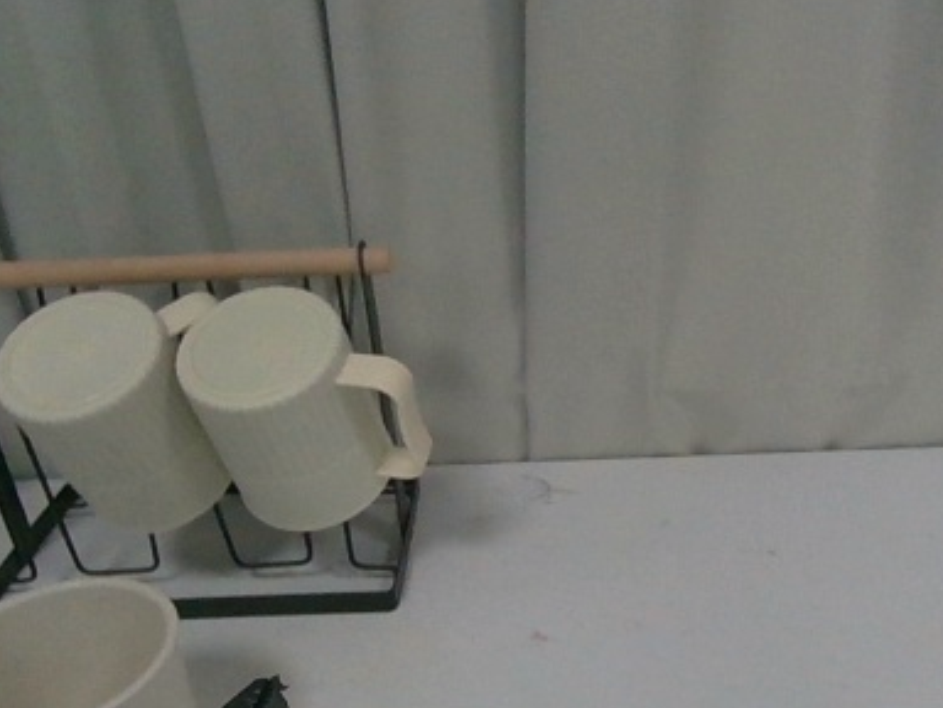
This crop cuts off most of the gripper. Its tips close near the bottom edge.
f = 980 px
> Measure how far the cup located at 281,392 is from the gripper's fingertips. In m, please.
0.346 meters
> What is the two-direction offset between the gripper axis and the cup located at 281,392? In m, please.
left 0.131 meters, down 0.112 meters
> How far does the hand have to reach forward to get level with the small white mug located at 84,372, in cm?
30.8 centimeters
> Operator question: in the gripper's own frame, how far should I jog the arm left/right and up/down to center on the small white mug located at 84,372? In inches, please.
left 8.6 inches, down 4.2 inches
